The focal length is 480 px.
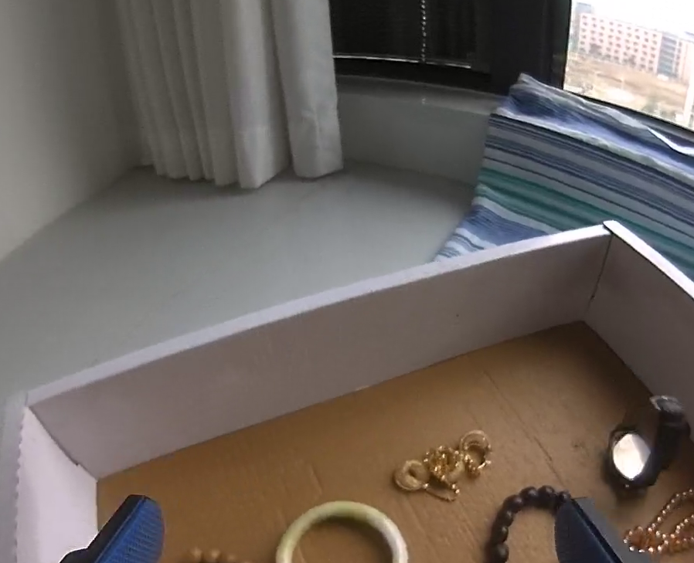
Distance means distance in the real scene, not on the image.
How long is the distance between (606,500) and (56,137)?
33.94 inches

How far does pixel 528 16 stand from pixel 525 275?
0.491 metres

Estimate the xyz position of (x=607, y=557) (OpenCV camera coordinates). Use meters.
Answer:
(0.051, 0.051, 0.071)

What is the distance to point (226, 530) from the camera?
0.886ft

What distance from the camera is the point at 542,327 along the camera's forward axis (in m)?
0.400

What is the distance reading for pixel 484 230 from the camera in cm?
54.4

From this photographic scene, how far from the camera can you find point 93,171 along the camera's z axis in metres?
0.746

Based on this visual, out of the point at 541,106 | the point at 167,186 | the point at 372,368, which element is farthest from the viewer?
the point at 167,186

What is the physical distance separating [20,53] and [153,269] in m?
0.450

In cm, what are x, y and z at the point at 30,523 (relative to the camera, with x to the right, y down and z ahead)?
(-17.6, 12.2, 19.3)

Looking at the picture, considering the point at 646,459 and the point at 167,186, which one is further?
the point at 167,186

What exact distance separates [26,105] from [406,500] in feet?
2.500

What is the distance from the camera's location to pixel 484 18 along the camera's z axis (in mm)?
640

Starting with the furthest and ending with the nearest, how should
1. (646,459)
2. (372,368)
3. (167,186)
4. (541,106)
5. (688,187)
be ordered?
(167,186)
(541,106)
(688,187)
(372,368)
(646,459)

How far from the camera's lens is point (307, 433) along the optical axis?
12.97 inches

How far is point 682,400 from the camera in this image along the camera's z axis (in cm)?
30.3

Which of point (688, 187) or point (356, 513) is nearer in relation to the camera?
point (356, 513)

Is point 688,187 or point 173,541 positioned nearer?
point 173,541

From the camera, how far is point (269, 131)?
2.184 ft

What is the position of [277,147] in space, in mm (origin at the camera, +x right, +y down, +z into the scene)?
(-103, -202, 690)

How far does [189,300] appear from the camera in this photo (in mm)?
487

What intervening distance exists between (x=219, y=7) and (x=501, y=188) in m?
0.445

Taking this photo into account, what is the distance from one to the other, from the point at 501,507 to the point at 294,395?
165 mm
